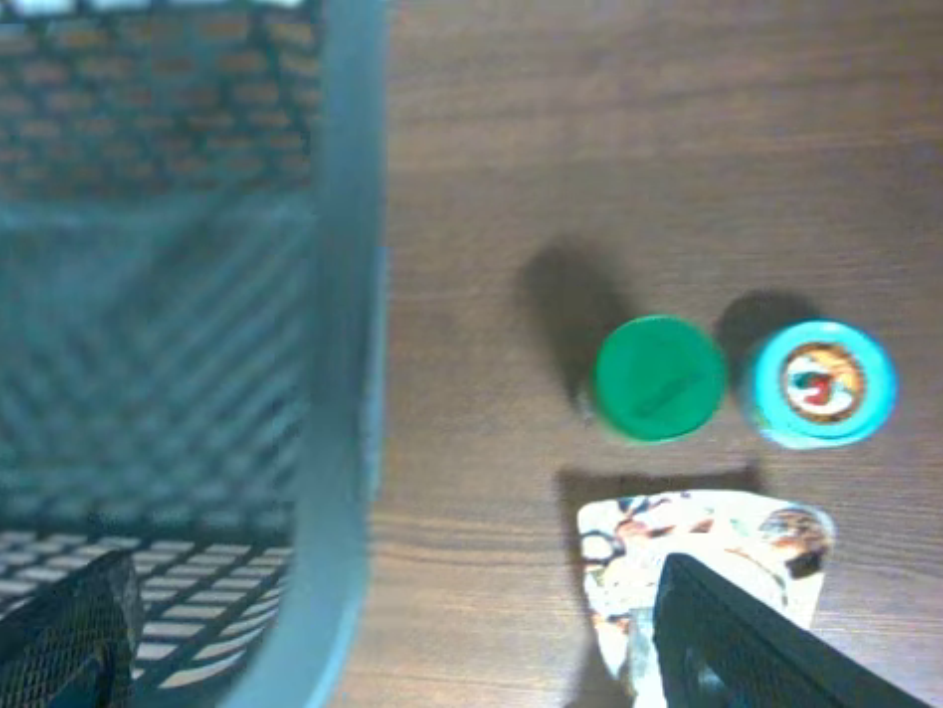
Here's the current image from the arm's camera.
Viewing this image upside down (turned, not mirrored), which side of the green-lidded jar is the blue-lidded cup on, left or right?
left
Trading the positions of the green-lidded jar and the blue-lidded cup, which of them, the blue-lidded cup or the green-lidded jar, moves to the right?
the green-lidded jar
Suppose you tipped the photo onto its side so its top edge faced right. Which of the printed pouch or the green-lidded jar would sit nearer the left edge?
the printed pouch
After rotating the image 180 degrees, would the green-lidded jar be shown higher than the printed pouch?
no
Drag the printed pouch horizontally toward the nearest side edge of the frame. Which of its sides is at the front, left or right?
right
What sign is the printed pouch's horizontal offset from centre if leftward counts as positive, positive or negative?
negative
